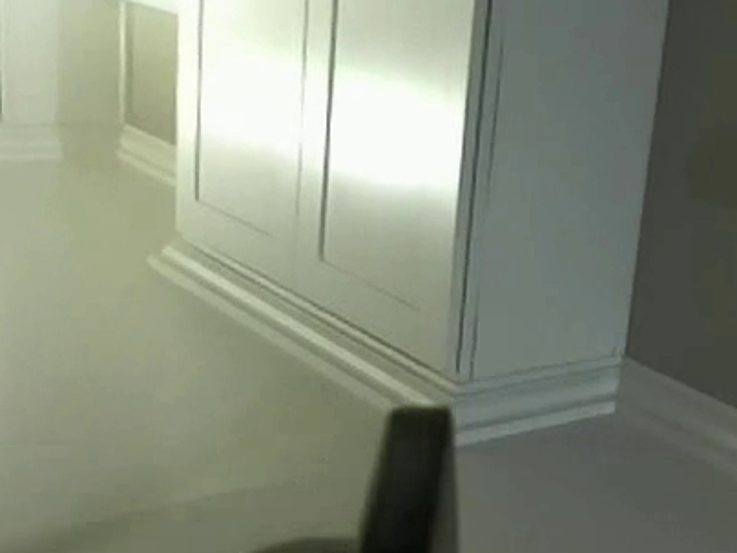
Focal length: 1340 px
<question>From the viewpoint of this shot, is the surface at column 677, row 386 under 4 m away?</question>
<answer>Yes.</answer>
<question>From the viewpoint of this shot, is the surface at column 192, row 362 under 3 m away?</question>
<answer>Yes.</answer>
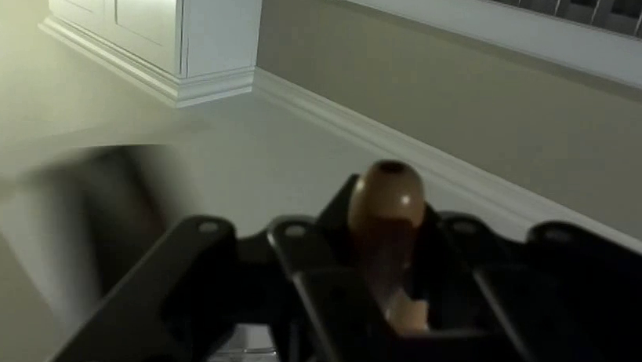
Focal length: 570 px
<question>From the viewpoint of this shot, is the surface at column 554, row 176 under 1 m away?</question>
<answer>No.</answer>
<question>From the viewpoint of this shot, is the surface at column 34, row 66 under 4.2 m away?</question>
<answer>Yes.</answer>
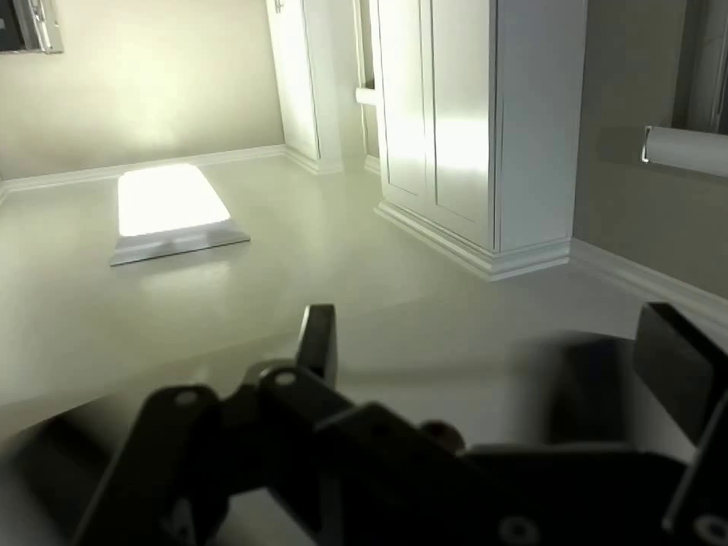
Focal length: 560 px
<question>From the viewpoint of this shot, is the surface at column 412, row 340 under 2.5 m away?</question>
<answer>Yes.</answer>
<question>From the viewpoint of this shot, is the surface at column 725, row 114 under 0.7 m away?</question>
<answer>No.</answer>
